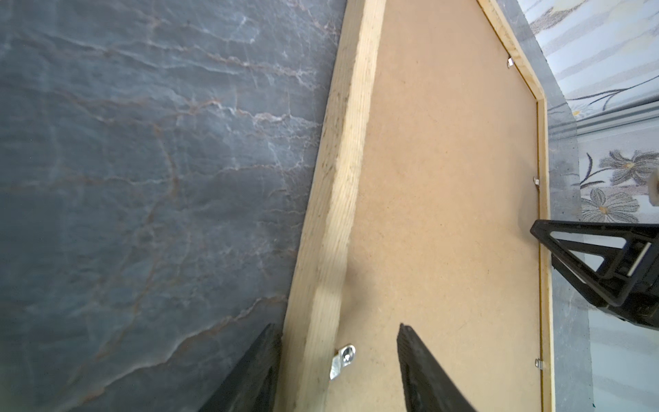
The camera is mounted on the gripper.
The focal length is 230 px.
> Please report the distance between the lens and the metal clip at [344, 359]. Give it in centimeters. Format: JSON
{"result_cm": 11.0}
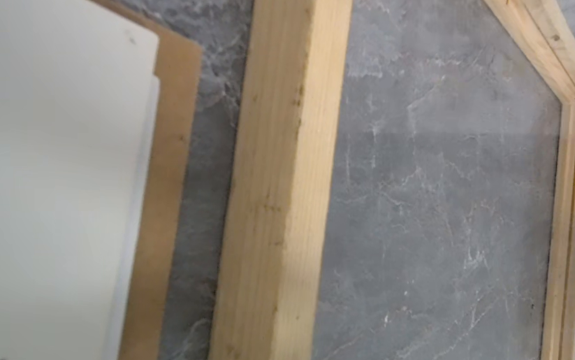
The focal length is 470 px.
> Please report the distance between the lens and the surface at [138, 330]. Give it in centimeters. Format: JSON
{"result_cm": 9.5}
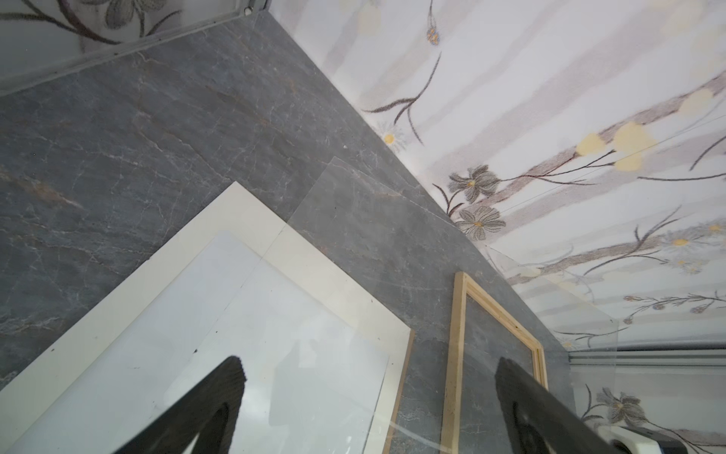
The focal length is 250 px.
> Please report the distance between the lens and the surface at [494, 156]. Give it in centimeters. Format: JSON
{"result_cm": 49.8}
